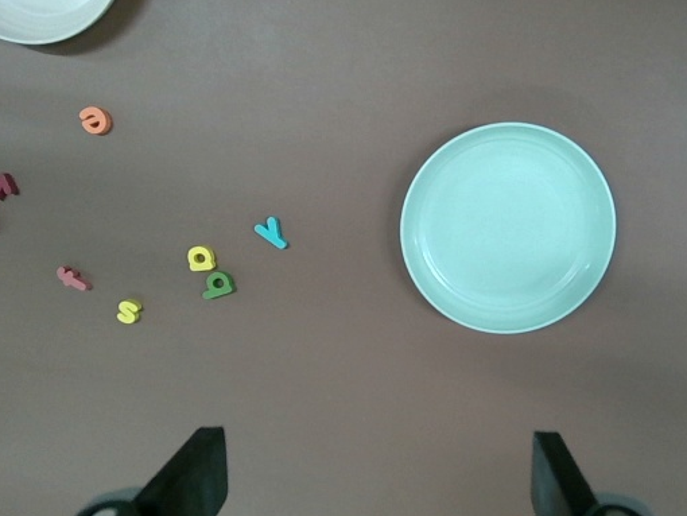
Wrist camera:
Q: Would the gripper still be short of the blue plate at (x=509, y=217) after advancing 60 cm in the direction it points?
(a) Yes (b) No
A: b
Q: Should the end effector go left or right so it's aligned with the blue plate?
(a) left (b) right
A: b
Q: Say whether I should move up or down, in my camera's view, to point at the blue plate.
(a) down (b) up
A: b
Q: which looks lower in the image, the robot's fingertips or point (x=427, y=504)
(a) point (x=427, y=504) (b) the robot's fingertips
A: a
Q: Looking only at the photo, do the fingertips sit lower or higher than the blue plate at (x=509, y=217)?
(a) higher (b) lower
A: b
